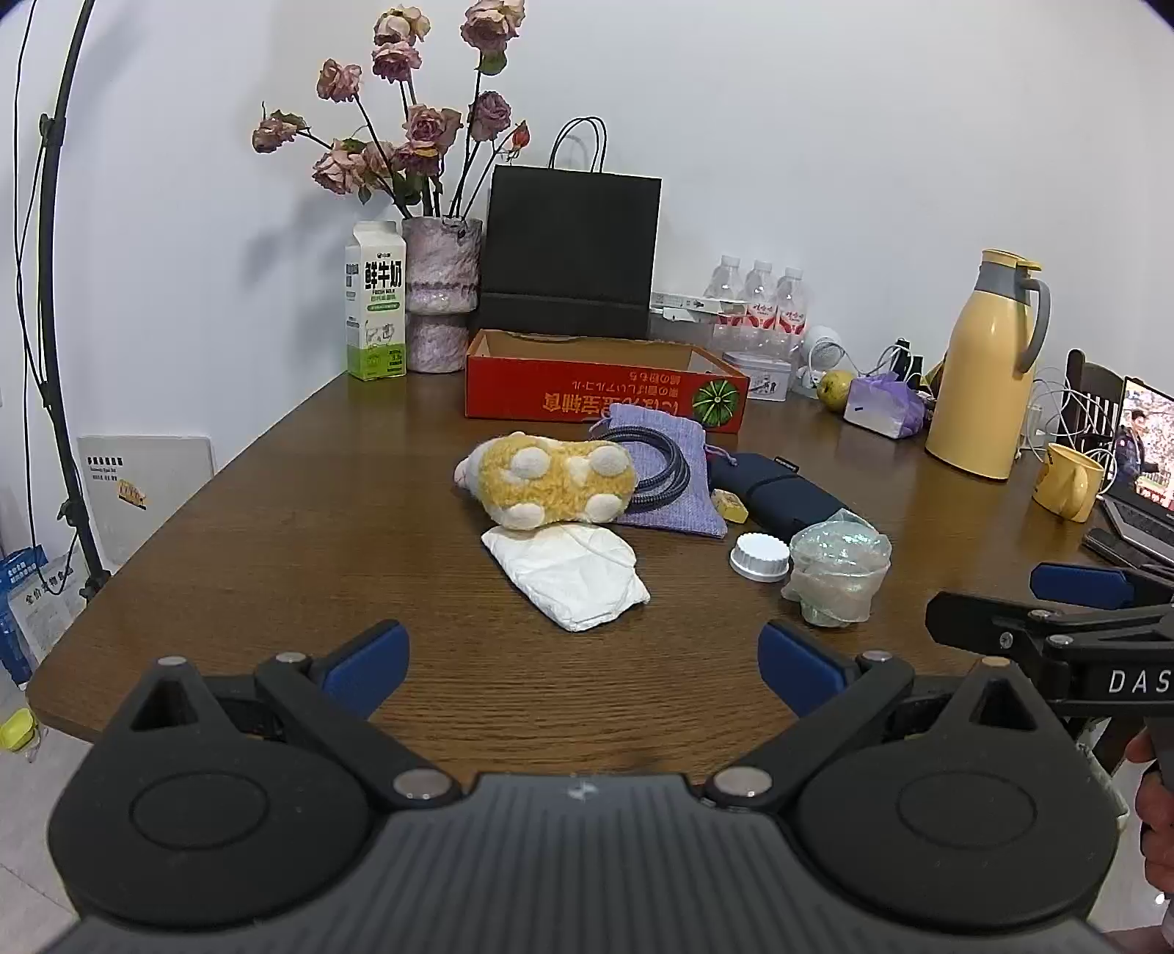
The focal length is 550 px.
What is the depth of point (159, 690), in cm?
6.9
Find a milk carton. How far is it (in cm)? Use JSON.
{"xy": [376, 249], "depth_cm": 67.8}
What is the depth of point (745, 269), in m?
0.896
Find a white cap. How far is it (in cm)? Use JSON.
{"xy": [760, 558], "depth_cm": 34.4}
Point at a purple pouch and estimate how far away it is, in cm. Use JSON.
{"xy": [690, 514], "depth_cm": 39.7}
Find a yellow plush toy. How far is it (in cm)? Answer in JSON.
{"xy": [527, 481], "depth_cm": 33.1}
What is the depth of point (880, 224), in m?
0.871
